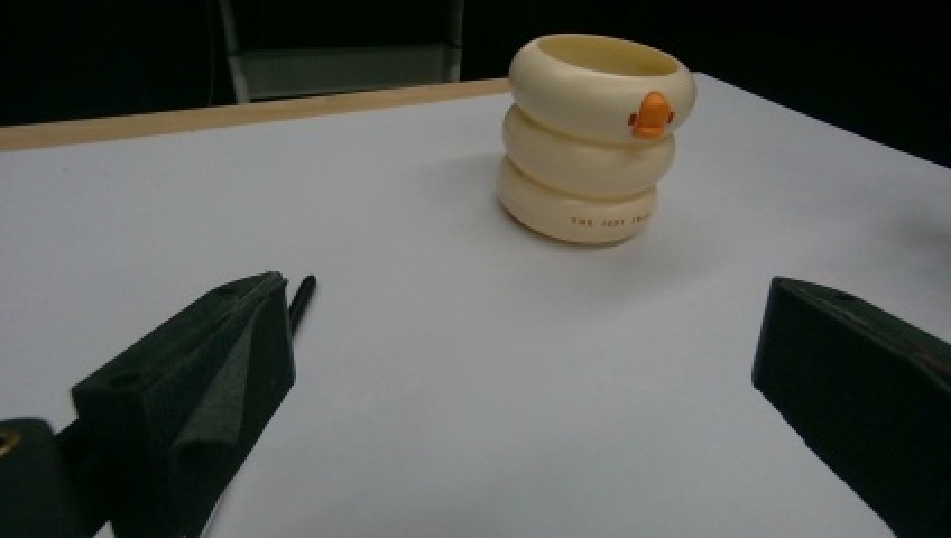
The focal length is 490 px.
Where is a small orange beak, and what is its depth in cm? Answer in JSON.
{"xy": [649, 113], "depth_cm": 23.5}
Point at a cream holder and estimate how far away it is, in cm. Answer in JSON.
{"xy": [597, 135], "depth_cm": 24.6}
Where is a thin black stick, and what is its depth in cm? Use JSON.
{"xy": [303, 299], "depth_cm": 23.3}
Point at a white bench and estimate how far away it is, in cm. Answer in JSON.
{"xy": [449, 337], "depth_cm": 22.7}
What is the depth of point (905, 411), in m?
0.06
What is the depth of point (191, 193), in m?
0.30
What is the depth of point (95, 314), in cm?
21.4
